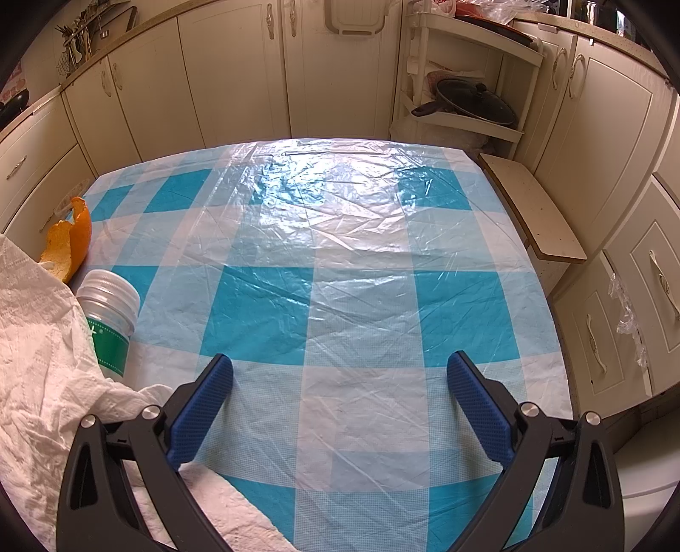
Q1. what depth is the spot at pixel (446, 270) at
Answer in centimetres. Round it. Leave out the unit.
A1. 16

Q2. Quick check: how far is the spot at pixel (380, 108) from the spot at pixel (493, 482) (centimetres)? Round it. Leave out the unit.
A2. 97

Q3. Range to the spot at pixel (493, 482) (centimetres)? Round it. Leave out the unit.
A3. 9

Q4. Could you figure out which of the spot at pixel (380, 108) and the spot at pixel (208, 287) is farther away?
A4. spot at pixel (380, 108)

